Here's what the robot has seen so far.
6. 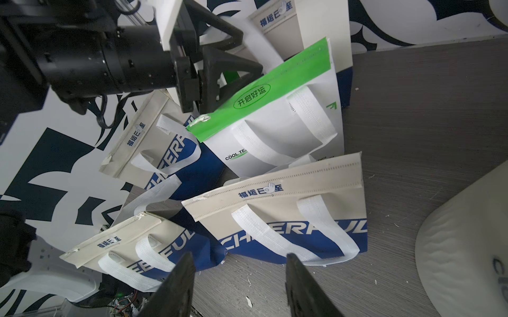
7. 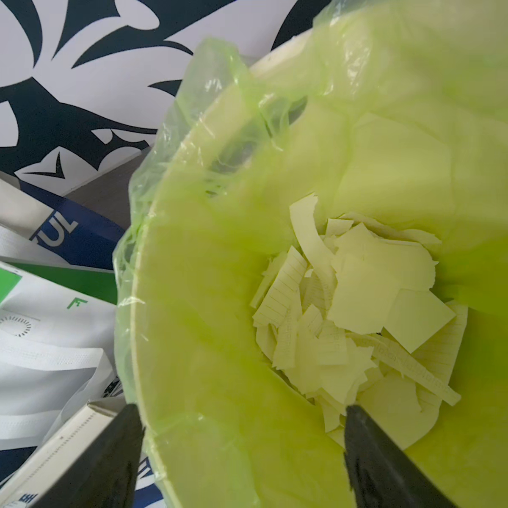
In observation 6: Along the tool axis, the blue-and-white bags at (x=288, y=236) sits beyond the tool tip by 4 in.
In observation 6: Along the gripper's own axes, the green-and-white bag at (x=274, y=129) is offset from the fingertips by 1 in to the right, 1 in up and 7 in forward.
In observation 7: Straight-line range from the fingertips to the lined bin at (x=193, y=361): 3 in.
